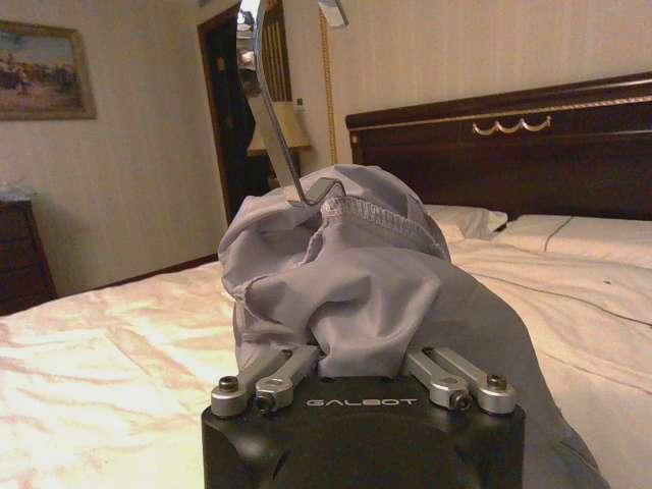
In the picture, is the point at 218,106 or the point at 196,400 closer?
the point at 196,400

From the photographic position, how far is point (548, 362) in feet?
2.572

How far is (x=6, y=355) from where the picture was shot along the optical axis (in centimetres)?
103.9

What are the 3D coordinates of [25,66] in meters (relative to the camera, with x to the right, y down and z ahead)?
(-2.097, -1.273, 2.762)

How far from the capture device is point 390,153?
2.304 metres

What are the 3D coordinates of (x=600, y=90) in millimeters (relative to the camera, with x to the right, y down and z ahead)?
(1038, -609, 1514)

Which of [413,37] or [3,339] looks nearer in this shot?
[3,339]

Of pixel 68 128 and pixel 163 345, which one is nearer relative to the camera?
pixel 163 345

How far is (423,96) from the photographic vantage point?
213.1 cm

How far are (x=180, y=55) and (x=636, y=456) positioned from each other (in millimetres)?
3950

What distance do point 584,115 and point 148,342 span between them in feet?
5.774

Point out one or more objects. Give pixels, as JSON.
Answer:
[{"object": "hanger", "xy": [267, 102]}]

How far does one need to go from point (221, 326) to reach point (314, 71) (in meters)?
2.092

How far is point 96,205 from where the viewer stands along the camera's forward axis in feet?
10.473

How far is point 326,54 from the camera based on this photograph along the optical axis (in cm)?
253.8

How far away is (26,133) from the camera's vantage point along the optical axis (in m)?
2.819

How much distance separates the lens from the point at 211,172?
3.859 m

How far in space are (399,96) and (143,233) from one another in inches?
97.32
